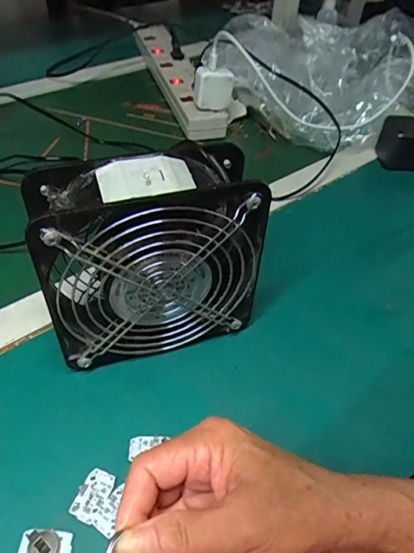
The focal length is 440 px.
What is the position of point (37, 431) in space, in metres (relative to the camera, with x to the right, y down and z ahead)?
(-0.116, 0.106, 0.302)

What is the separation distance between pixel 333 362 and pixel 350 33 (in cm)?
70.4

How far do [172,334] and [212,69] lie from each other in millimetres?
396

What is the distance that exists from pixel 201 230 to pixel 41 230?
0.093 m

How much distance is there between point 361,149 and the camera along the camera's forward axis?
1.921 feet

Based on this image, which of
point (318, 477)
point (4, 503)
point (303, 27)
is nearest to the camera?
point (318, 477)

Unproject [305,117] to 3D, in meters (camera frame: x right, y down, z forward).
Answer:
(0.128, -0.208, 0.575)

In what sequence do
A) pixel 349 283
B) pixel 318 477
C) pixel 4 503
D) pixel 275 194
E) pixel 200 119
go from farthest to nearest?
pixel 200 119
pixel 275 194
pixel 349 283
pixel 4 503
pixel 318 477

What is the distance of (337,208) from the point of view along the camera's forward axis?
496 millimetres

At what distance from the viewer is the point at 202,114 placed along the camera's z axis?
0.600m

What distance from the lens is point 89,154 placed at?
0.575 metres

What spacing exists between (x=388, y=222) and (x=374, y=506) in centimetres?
35.1

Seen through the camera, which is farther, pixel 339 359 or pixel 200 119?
pixel 200 119

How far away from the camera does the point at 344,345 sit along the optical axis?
1.202 ft

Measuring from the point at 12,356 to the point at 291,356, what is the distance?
0.223m

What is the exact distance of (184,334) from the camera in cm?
34.2

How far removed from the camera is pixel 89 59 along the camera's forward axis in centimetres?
74.0

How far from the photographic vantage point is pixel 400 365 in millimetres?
356

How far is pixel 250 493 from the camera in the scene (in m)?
0.193

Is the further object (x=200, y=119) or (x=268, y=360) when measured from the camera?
(x=200, y=119)

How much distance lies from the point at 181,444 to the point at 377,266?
0.975ft

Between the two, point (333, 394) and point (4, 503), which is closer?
point (4, 503)

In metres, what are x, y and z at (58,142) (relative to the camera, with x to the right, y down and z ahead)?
(-0.197, -0.177, 0.582)
